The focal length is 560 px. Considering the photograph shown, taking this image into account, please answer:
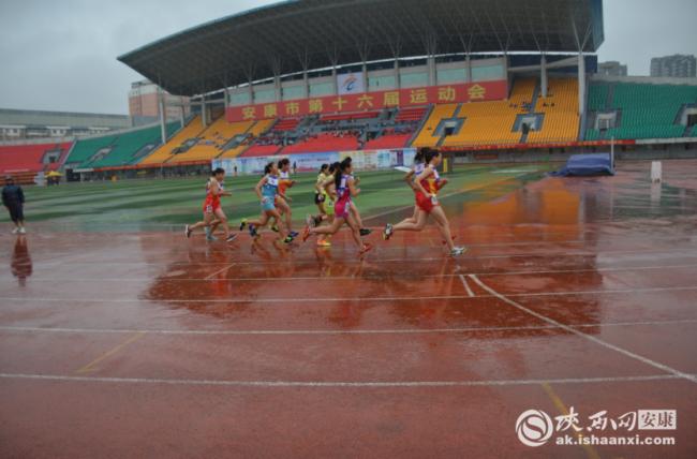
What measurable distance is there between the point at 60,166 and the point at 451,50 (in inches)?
2036

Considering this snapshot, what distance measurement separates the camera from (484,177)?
32062 millimetres

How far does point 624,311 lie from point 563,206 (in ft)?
35.8

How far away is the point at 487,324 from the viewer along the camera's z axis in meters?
5.73

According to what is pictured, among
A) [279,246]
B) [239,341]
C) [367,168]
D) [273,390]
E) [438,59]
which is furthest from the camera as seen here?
[438,59]

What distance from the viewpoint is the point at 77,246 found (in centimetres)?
1327

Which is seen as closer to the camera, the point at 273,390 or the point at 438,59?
the point at 273,390

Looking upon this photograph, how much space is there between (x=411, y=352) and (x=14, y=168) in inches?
3199

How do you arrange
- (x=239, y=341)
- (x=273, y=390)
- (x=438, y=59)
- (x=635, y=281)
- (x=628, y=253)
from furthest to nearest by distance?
(x=438, y=59), (x=628, y=253), (x=635, y=281), (x=239, y=341), (x=273, y=390)

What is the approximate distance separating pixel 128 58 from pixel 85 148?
2001 centimetres

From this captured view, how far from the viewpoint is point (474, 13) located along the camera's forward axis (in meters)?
50.5

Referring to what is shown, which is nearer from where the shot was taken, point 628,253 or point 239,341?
point 239,341

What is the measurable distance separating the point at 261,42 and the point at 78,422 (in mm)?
59390

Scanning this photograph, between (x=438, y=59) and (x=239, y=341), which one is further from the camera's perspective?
(x=438, y=59)

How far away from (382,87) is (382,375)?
59255 millimetres

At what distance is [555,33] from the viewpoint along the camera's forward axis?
51531 millimetres

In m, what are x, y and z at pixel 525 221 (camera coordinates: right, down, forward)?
(4.31, -0.20, 13.50)

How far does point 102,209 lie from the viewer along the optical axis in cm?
2414

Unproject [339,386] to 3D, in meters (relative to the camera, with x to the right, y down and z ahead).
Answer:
(-0.07, 1.23, 4.36)

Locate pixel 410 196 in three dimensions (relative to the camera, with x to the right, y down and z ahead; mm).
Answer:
(2401, -1274, 21672)

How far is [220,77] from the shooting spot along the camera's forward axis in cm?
6769

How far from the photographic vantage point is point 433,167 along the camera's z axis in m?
9.44

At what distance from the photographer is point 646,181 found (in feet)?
79.0
